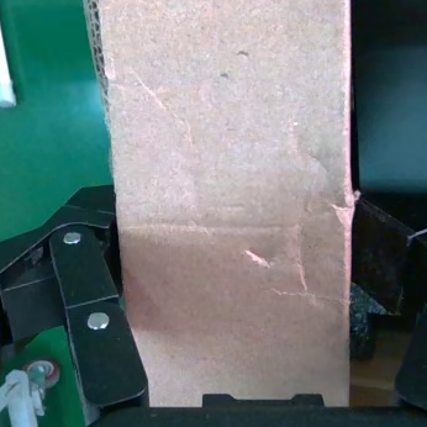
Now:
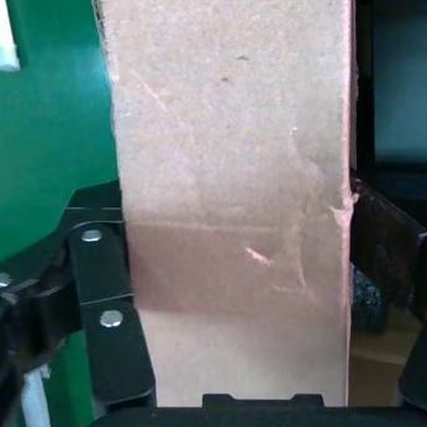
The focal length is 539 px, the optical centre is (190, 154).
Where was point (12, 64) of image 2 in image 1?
[9, 100]
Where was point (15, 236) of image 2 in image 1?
hidden
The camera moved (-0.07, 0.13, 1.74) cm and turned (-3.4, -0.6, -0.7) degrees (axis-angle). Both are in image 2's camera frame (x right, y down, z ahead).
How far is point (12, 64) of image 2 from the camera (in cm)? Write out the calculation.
In image 1: (9, 100)
Lens distortion: small
Without the rotation = (9, 100) rotated by (3.4, 0.6, 0.7) degrees = (15, 66)
Disparity in x = 15 − 12 = 3 px, too small to triangulate
Estimated depth ≈ 136.0 cm
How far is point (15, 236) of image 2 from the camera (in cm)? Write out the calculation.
In image 1: hidden, so can't triangulate
Estimated depth ≈ 162.7 cm
